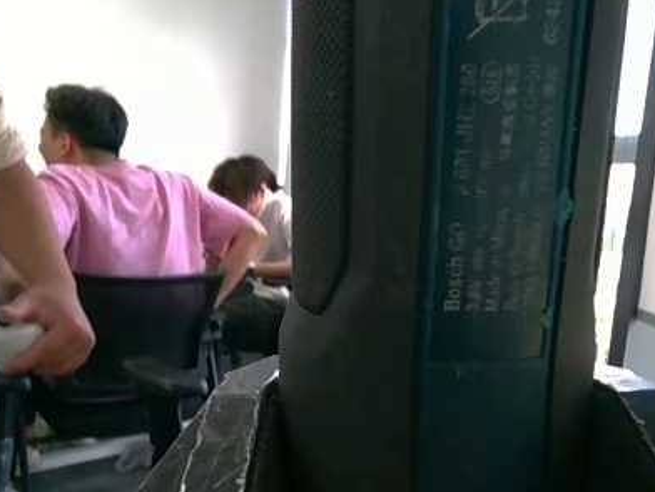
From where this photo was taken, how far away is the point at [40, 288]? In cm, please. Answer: Approximately 88.7 centimetres.
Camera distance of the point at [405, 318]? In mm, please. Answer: About 64 millimetres.
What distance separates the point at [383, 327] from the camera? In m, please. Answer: Depth: 0.065 metres.
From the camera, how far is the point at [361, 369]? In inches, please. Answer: Looks like 2.6 inches.
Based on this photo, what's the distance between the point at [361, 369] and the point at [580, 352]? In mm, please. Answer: It's about 24 millimetres.
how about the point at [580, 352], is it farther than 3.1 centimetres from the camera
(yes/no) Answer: Yes.
